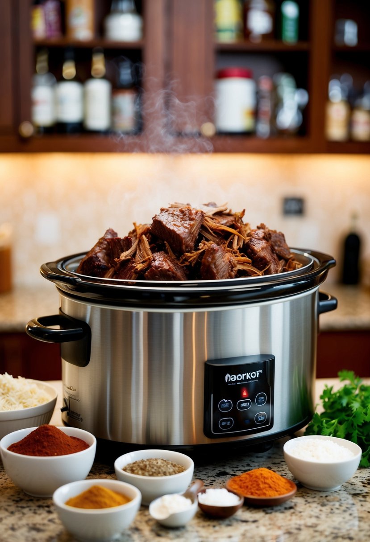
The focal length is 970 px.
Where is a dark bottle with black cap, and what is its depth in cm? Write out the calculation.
Position in the image: (351, 255)
Endpoints: (350, 283), (354, 213)
Apparent size = sqrt((354 - 350)**2 + (283 - 213)**2) = 70 px
True size ~ 21.6 cm
Distance from the camera = focal length * true size / apparent size = 970 * 21.6 / 70 = 299.3 cm
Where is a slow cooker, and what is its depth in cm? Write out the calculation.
Position in the image: (187, 355)
Endpoints: (31, 335), (315, 351)
Apparent size = sqrt((315 - 31)**2 + (351 - 335)**2) = 284 px
True size ~ 43.2 cm
Distance from the camera = focal length * true size / apparent size = 970 * 43.2 / 284 = 147.5 cm
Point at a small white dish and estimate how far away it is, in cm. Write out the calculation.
Position in the image: (155, 482)
Endpoints: (114, 470), (192, 476)
Apparent size = sqrt((192 - 114)**2 + (476 - 470)**2) = 78 px
True size ~ 11.1 cm
Distance from the camera = focal length * true size / apparent size = 970 * 11.1 / 78 = 138.0 cm
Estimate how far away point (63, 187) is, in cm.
292.2
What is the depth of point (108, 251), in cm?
162.0
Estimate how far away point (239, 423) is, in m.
1.488
